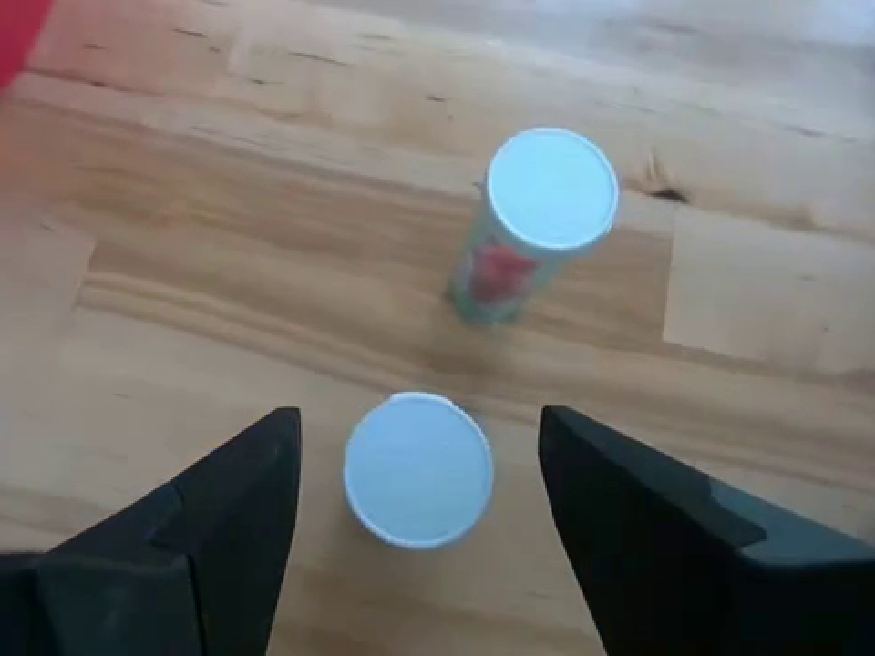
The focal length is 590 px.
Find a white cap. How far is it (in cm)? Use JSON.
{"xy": [420, 467], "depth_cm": 10.0}
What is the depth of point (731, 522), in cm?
6.3
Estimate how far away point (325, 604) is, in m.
0.148
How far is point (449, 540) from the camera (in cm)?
9.6
